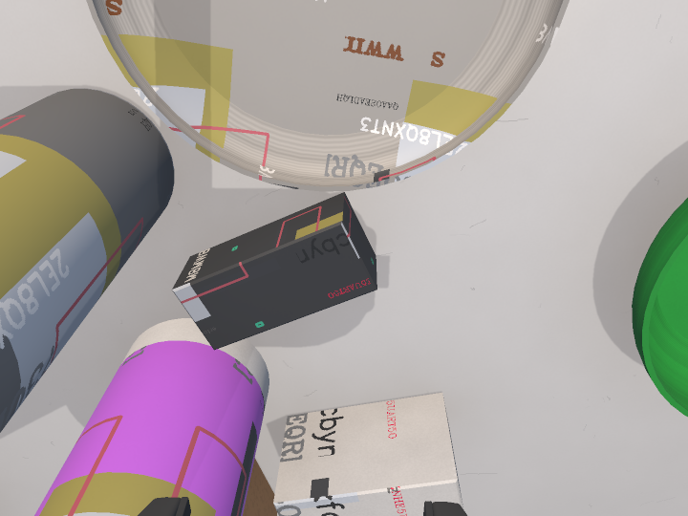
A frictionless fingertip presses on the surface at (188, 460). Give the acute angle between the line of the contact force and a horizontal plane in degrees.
0°
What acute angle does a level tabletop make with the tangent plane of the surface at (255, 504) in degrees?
90°
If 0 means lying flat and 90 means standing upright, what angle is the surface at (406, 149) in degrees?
31°
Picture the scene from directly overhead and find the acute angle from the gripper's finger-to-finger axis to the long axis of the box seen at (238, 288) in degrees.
25°
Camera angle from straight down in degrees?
29°
